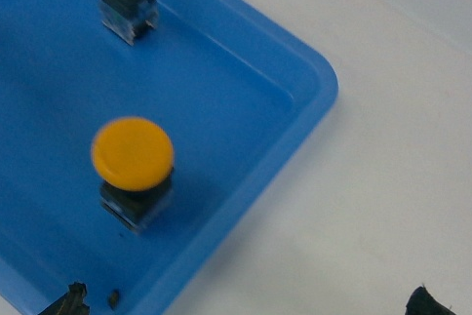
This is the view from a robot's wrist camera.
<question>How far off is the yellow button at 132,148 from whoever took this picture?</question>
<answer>I'd estimate 18.7 cm.</answer>
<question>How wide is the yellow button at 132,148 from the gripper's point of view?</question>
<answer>About 3.8 cm.</answer>
